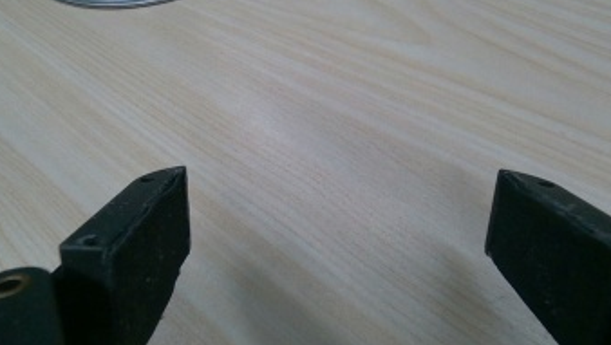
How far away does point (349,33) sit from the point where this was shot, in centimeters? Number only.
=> 16
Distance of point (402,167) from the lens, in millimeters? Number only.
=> 131
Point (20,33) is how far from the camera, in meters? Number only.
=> 0.18
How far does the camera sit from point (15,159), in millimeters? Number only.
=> 142
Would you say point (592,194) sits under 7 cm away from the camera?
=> No.
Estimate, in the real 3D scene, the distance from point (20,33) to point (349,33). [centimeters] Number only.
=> 15
